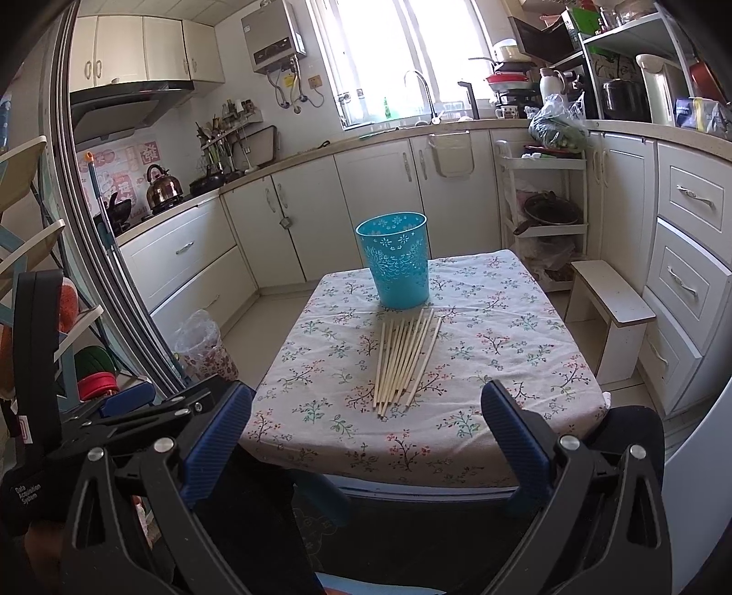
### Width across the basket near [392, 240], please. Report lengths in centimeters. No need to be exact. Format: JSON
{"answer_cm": 11}

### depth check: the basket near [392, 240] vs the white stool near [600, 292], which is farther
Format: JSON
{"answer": "white stool"}

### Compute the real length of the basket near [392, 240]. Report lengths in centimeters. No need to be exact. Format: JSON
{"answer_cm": 19}

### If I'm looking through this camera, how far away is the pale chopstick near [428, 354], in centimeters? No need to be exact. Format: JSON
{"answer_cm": 41}

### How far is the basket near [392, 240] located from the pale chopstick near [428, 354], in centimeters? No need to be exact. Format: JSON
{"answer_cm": 19}

